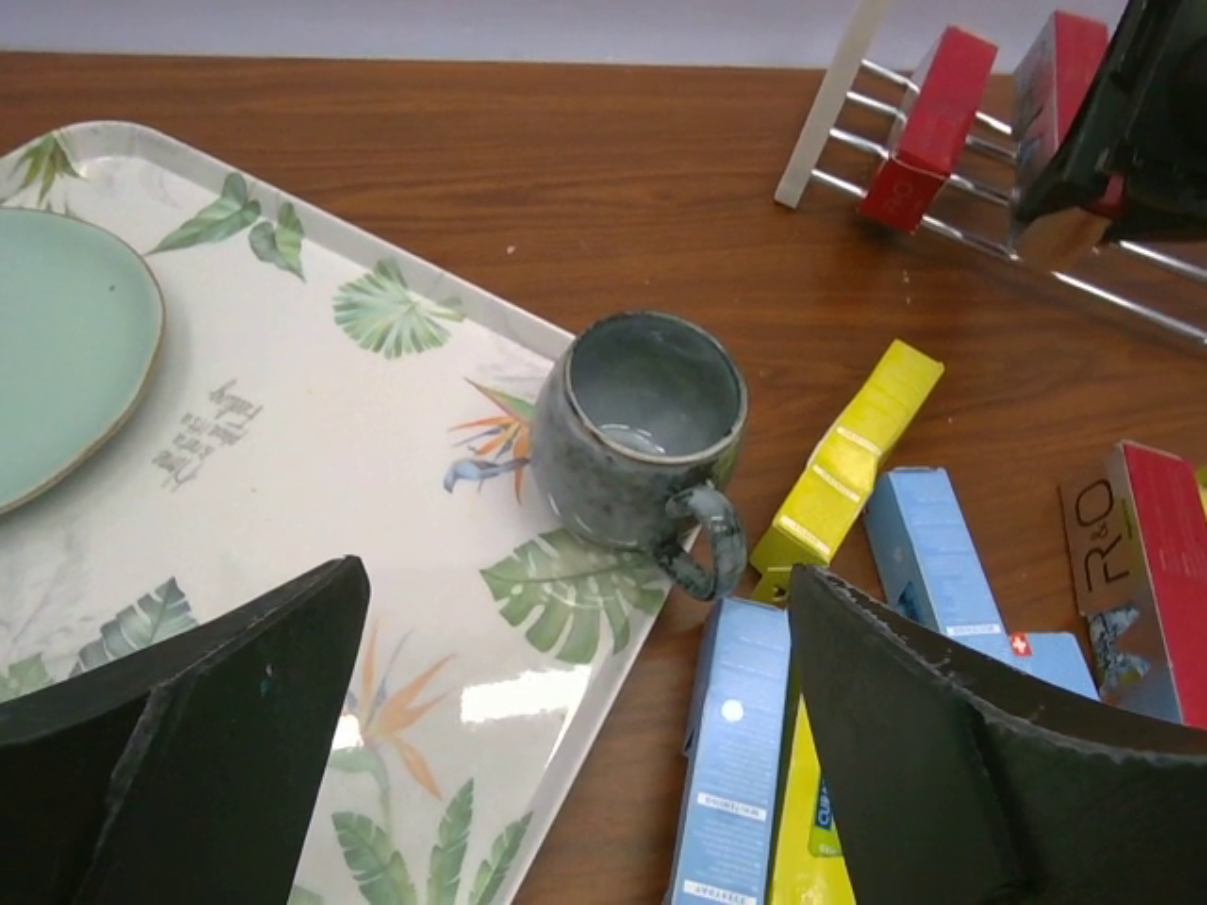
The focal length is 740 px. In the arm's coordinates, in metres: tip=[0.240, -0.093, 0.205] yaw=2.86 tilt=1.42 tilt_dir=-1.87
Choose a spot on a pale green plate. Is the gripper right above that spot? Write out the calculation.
Pale green plate: pixel (82, 302)
Going straight down, the gripper lands at: (533, 764)
Offset right in the image: about -0.245 m
Offset up in the image: about 0.213 m
Image right, in the arm's axes = (cos(yaw), sin(yaw)) = (cos(2.86), sin(2.86)) = (-0.961, 0.278)
Image up, in the arm's axes = (-sin(yaw), cos(yaw)) = (-0.278, -0.961)
Move = offset right * image right + offset up * image up = -0.245 * (-0.961, 0.278) + 0.213 * (-0.278, -0.961) = (0.176, -0.273) m
Target = tip + move = (0.240, -0.093) + (0.176, -0.273) = (0.416, -0.366) m
Length of the move = sqrt(0.176^2 + (-0.273)^2) = 0.325 m
Lined up (within 0.02 m)? 0.325 >= 0.02, so no
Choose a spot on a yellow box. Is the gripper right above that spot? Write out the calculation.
Yellow box: pixel (815, 519)
Going straight down, the gripper lands at: (533, 764)
Offset right in the image: about 0.123 m
Offset up in the image: about 0.103 m
Image right, in the arm's axes = (cos(yaw), sin(yaw)) = (cos(2.86), sin(2.86)) = (-0.961, 0.278)
Image up, in the arm's axes = (-sin(yaw), cos(yaw)) = (-0.278, -0.961)
Move = offset right * image right + offset up * image up = 0.123 * (-0.961, 0.278) + 0.103 * (-0.278, -0.961) = (-0.147, -0.065) m
Target = tip + move = (0.240, -0.093) + (-0.147, -0.065) = (0.093, -0.158) m
Length of the move = sqrt((-0.147)^2 + (-0.065)^2) = 0.161 m
Lined up (within 0.02 m)? 0.161 >= 0.02, so no
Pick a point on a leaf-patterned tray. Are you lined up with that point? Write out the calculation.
Leaf-patterned tray: pixel (342, 394)
Going straight down, the gripper lands at: (533, 764)
Offset right in the image: about -0.109 m
Offset up in the image: about 0.177 m
Image right, in the arm's axes = (cos(yaw), sin(yaw)) = (cos(2.86), sin(2.86)) = (-0.961, 0.278)
Image up, in the arm's axes = (-sin(yaw), cos(yaw)) = (-0.278, -0.961)
Move = offset right * image right + offset up * image up = -0.109 * (-0.961, 0.278) + 0.177 * (-0.278, -0.961) = (0.056, -0.200) m
Target = tip + move = (0.240, -0.093) + (0.056, -0.200) = (0.296, -0.293) m
Length of the move = sqrt(0.056^2 + (-0.200)^2) = 0.208 m
Lined up (within 0.02 m)? 0.208 >= 0.02, so no
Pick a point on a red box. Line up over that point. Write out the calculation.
Red box: pixel (928, 136)
Going straight down, the gripper lands at: (533, 764)
Offset right in the image: about 0.224 m
Offset up in the image: about 0.360 m
Image right, in the arm's axes = (cos(yaw), sin(yaw)) = (cos(2.86), sin(2.86)) = (-0.961, 0.278)
Image up, in the arm's axes = (-sin(yaw), cos(yaw)) = (-0.278, -0.961)
Move = offset right * image right + offset up * image up = 0.224 * (-0.961, 0.278) + 0.360 * (-0.278, -0.961) = (-0.315, -0.284) m
Target = tip + move = (0.240, -0.093) + (-0.315, -0.284) = (-0.075, -0.377) m
Length of the move = sqrt((-0.315)^2 + (-0.284)^2) = 0.424 m
Lined up before the move (within 0.02 m)? 0.424 >= 0.02, so no
